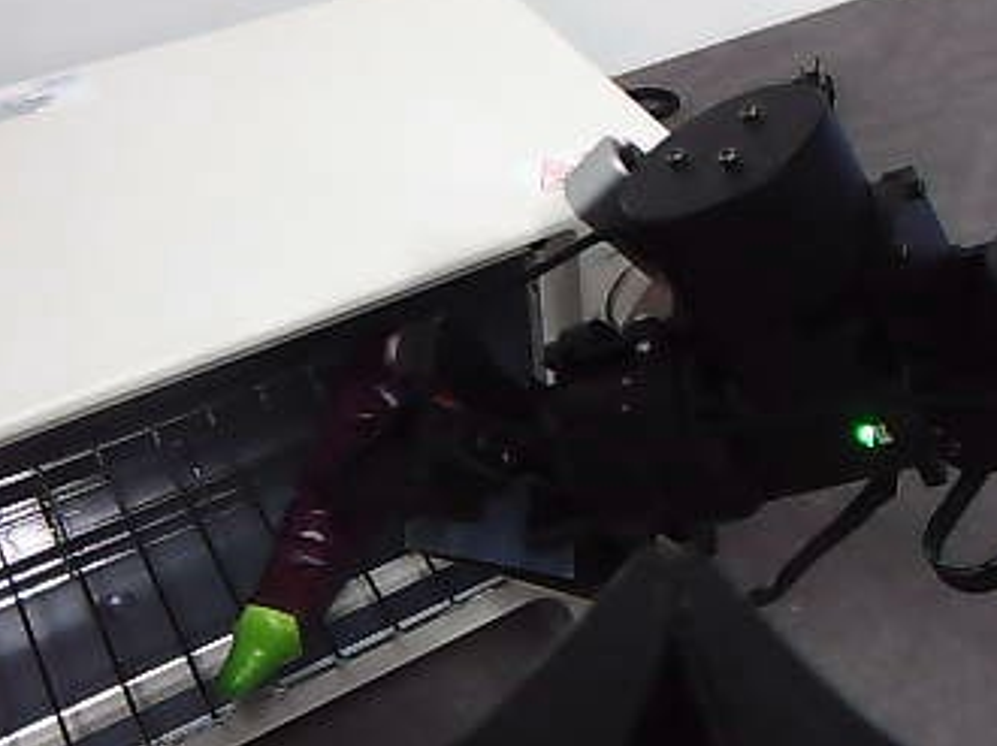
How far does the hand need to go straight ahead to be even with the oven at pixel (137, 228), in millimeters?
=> About 371 mm.
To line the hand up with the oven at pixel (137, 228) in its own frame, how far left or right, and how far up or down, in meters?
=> The gripper should go 0.193 m left and 0.072 m down.
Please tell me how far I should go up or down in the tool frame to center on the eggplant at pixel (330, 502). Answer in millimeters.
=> Shift 176 mm down.
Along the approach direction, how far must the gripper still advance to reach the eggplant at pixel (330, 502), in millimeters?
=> About 356 mm, forward only.
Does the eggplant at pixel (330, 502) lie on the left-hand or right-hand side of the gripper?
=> It's left for the eggplant at pixel (330, 502).
